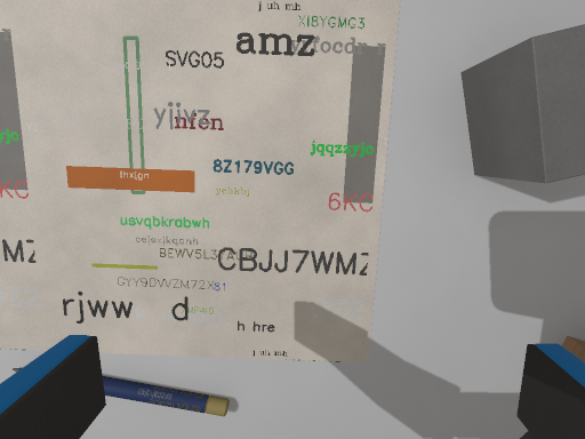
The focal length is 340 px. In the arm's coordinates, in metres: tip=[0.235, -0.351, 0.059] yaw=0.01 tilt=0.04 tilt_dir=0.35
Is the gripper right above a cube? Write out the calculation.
Cube: at (529, 109)
Where the gripper would land: (300, 264)
Gap right in the image ≈ 0.077 m
Gap up in the image ≈ 0.069 m
Image right, in the arm's axes = (cos(yaw), sin(yaw)) = (cos(0.01), sin(0.01)) = (1.000, 0.010)
Image up, in the arm's axes = (-sin(yaw), cos(yaw)) = (-0.010, 1.000)
Move = gap right · image right + gap up · image up = 0.077 · (1.000, 0.010) + 0.069 · (-0.010, 1.000) = (0.076, 0.070) m
Target = tip + move = (0.235, -0.351) + (0.076, 0.070) = (0.311, -0.281) m
Distance to move = √(0.076² + 0.070²) = 0.103 m
Lined up (within 0.02 m)? 0.103 ≥ 0.02, so no
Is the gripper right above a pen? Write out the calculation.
Pen: at (163, 396)
Where the gripper would land: (300, 264)
Gap right in the image ≈ -0.072 m
Gap up in the image ≈ -0.070 m
Image right, in the arm's axes = (cos(yaw), sin(yaw)) = (cos(0.01), sin(0.01)) = (1.000, 0.010)
Image up, in the arm's axes = (-sin(yaw), cos(yaw)) = (-0.010, 1.000)
Move = gap right · image right + gap up · image up = -0.072 · (1.000, 0.010) + (-0.070) · (-0.010, 1.000) = (-0.071, -0.071) m
Target = tip + move = (0.235, -0.351) + (-0.071, -0.071) = (0.164, -0.422) m
Distance to move = √((-0.071)² + (-0.071)²) = 0.100 m
Lined up (within 0.02 m)? 0.100 ≥ 0.02, so no
